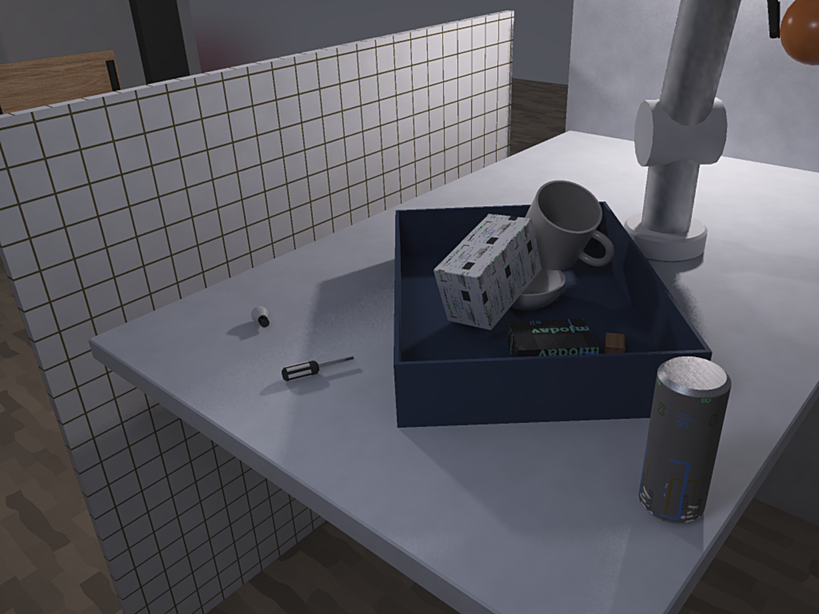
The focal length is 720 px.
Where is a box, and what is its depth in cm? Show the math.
Location: (489, 270)
Edge pixels: (446, 315), (533, 227)
Size in pixels = √((533 - 446)² + (315 - 227)²) = 124 px
Actual size ≈ 14.7 cm
Depth = focal length × actual size / size in pixels = 720 × 14.7 / 124 = 85.4 cm
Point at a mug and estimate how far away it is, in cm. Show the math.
Location: (569, 215)
Edge pixels: (553, 181), (577, 258)
Size in pixels = √((577 - 553)² + (258 - 181)²) = 81 px
Actual size ≈ 10.2 cm
Depth = focal length × actual size / size in pixels = 720 × 10.2 / 81 = 90.7 cm
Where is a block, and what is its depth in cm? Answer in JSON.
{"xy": [614, 343], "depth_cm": 80.5}
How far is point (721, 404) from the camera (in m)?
0.532
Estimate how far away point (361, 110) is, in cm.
136.4
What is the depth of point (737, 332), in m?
0.845
